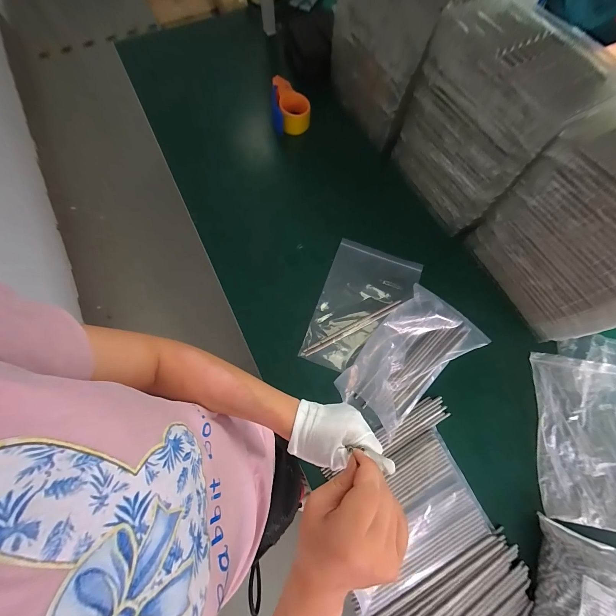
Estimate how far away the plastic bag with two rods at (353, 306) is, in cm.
58.9
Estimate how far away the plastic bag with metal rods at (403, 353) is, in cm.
51.9
